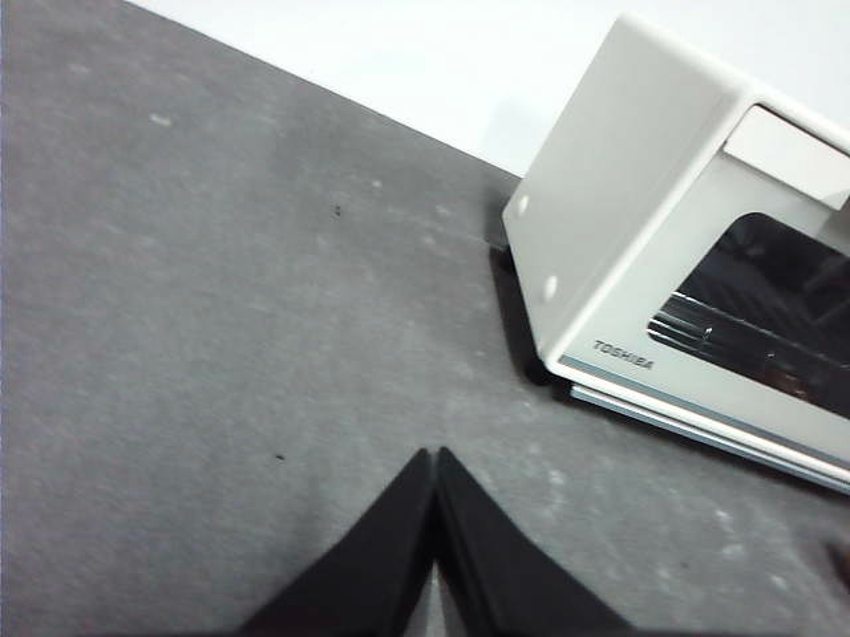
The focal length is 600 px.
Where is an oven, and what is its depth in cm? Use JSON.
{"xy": [624, 214], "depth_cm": 33.0}
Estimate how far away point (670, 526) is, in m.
0.341
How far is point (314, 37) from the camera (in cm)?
64.1
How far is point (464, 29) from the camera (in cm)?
64.1
